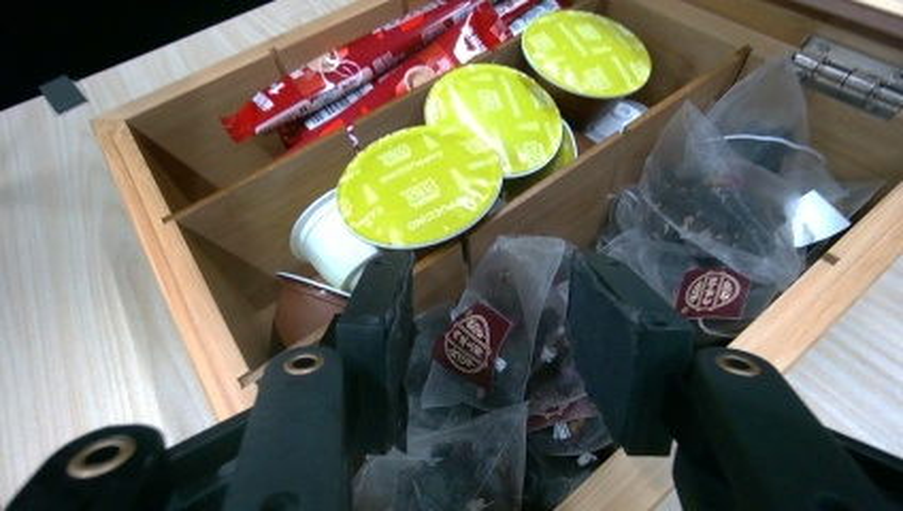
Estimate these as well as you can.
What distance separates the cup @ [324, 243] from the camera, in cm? 17.2
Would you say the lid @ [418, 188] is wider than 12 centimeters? no
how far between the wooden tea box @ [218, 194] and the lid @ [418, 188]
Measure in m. 0.072
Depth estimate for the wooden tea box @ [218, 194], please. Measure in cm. 15.8
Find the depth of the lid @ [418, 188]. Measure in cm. 14.1
